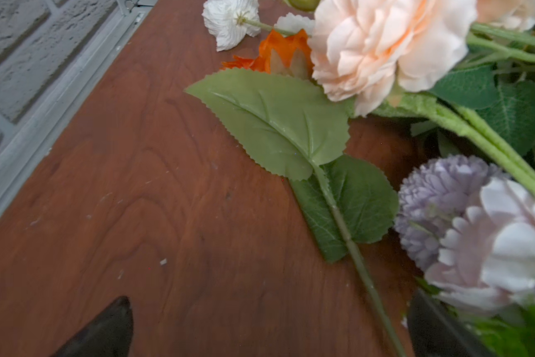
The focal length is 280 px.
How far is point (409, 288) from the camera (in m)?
0.158
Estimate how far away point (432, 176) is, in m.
0.151
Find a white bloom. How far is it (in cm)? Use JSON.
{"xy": [230, 6], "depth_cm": 27.2}
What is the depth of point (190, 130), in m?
0.228
